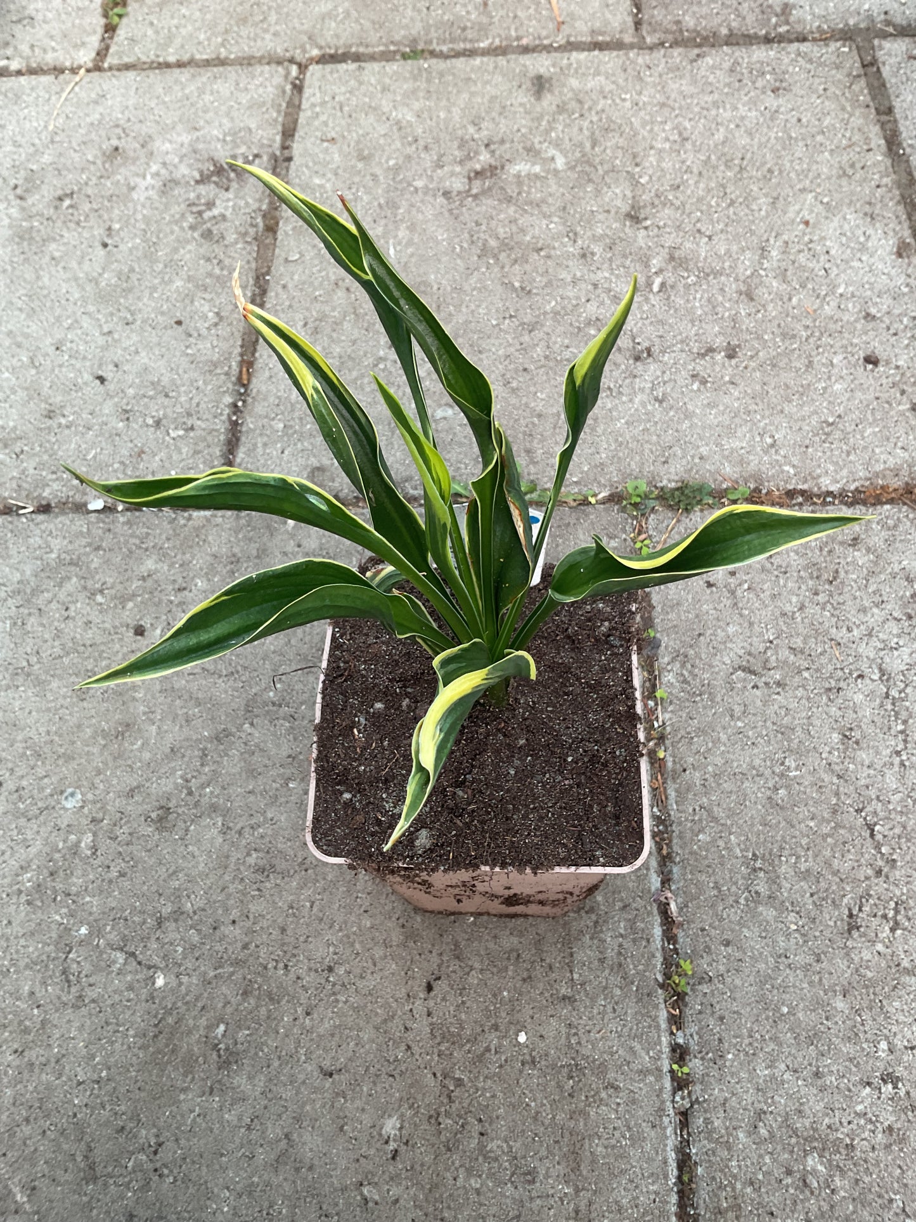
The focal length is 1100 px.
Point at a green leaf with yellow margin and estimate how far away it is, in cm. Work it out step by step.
Pixel: (274, 615)
Endpoints: (80, 685), (420, 604)
Span in the image = sqrt((420 - 80)^2 + (685 - 604)^2) = 350 px
Actual span ≈ 10.4 cm
Depth = focal length * actual span / span in the image = 1100 * 10.4 / 350 = 32.7 cm
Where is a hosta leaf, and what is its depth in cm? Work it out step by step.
Pixel: (283, 507)
Endpoints: (64, 467), (470, 632)
Span in the image = sqrt((470 - 64)^2 + (632 - 467)^2) = 438 px
Actual span ≈ 13.3 cm
Depth = focal length * actual span / span in the image = 1100 * 13.3 / 438 = 33.4 cm
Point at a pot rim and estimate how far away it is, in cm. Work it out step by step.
Pixel: (494, 867)
Endpoints: (310, 769), (650, 801)
Span in the image = sqrt((650 - 310)^2 + (801 - 769)^2) = 342 px
Actual span ≈ 13.4 cm
Depth = focal length * actual span / span in the image = 1100 * 13.4 / 342 = 43.1 cm
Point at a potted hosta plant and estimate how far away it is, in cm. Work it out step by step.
Pixel: (453, 624)
Endpoints: (264, 172), (563, 905)
Span in the image = sqrt((563 - 264)^2 + (905 - 172)^2) = 792 px
Actual span ≈ 30.3 cm
Depth = focal length * actual span / span in the image = 1100 * 30.3 / 792 = 42.1 cm
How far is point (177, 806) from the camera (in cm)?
56.6
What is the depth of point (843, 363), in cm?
64.8
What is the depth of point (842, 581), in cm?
59.6
